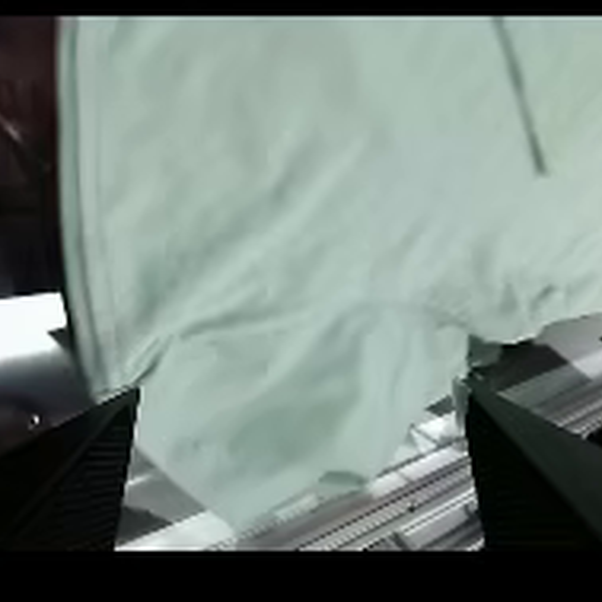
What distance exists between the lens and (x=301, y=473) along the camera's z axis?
42.6cm

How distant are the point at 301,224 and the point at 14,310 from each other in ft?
0.391

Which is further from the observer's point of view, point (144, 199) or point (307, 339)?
point (307, 339)

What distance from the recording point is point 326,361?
38.6 cm

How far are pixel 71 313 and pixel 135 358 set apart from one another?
3.5cm

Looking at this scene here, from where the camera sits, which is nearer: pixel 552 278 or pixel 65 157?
pixel 65 157

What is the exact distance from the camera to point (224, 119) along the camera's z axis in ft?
0.882

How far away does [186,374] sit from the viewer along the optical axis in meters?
0.326

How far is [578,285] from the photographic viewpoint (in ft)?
1.798

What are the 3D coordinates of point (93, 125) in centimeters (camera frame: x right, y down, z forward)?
(-6.5, -5.5, 24.0)

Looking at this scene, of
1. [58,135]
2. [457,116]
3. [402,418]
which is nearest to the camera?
[58,135]

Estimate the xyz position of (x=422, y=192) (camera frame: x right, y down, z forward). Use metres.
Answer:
(0.057, -0.051, 0.361)

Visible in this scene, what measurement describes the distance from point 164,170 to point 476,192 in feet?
0.604

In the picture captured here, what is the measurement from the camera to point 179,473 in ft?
1.169

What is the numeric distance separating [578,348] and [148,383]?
1.410 feet

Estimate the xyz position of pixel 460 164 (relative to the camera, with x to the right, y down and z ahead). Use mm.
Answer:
(76, -65, 366)

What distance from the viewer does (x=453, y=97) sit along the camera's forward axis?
335 mm

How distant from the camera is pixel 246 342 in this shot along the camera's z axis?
34.2 cm

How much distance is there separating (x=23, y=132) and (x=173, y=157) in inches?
2.06

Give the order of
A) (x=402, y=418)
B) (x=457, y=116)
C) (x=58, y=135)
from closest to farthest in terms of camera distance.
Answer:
(x=58, y=135) < (x=457, y=116) < (x=402, y=418)

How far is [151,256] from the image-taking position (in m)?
0.283

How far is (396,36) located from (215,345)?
14.6cm

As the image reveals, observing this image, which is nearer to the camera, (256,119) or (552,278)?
(256,119)
